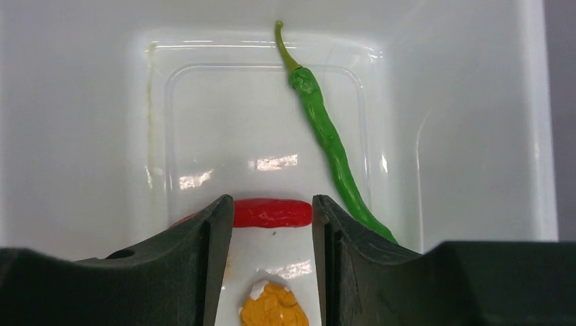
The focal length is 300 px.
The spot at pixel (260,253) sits 28.9 cm from the camera.
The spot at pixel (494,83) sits 20.4 cm from the camera.
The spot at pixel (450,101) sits 24.3 cm from the camera.
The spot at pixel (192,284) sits 8.4 cm from the camera.
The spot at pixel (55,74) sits 16.5 cm from the camera.
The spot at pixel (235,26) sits 28.0 cm from the camera.
